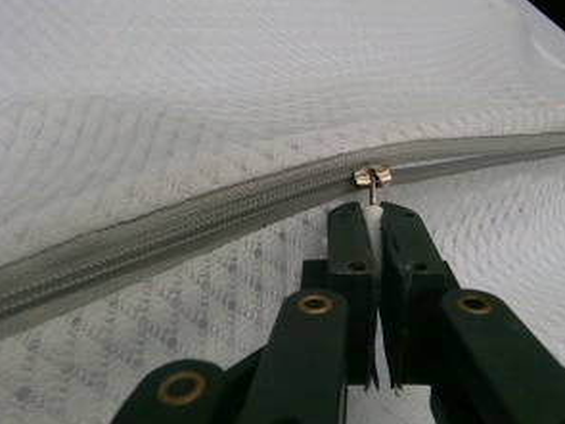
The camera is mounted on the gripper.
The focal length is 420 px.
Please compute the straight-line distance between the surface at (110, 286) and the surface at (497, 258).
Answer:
Approximately 13.6 centimetres.
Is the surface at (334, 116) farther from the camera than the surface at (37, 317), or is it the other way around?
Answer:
The surface at (334, 116) is deeper.
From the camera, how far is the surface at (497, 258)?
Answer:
Roughly 15.5 centimetres from the viewpoint.
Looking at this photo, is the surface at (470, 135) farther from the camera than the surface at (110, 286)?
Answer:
yes
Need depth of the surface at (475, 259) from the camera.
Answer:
Estimated at 15.1 centimetres.
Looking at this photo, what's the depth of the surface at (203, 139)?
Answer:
The depth is 13.4 centimetres.
